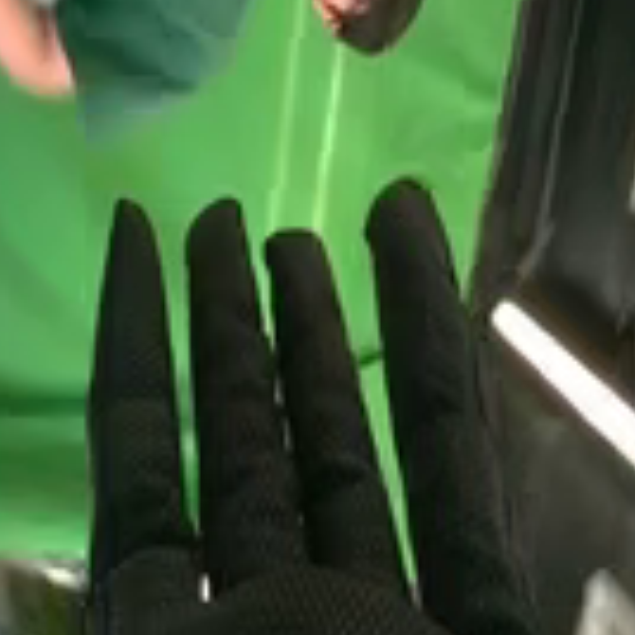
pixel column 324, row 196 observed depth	4.7 ft.
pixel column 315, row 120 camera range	4.6 ft.
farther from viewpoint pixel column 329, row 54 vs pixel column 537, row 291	Pixel column 537, row 291.
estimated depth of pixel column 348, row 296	4.8 ft.
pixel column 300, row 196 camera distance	4.7 ft.
